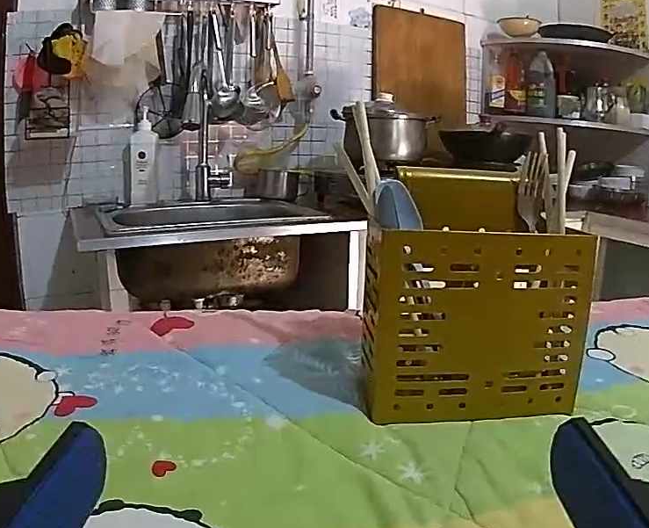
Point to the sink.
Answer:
(205, 214)

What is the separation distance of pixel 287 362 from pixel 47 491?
13.58 inches

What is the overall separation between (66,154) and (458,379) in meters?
1.44

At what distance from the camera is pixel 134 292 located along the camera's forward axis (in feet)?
3.90

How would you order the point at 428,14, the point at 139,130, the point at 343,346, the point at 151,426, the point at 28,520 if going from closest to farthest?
the point at 28,520, the point at 151,426, the point at 343,346, the point at 139,130, the point at 428,14

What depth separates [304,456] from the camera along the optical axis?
30.4cm

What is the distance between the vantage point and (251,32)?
1.59 metres

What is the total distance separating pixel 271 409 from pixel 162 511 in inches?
4.78

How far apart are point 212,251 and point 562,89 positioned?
5.393ft

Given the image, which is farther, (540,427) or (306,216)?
(306,216)

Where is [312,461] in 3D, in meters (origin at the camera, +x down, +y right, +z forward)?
(0.114, -0.007, 0.299)

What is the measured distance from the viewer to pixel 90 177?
149.4 cm

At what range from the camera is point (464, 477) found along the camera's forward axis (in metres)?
0.28

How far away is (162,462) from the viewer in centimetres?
28.8

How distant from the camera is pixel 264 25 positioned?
1.60 metres

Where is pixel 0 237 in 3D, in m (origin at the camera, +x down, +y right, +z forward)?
(-0.082, -0.959, 1.404)

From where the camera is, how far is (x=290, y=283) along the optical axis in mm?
1323

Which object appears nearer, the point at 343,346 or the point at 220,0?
the point at 343,346
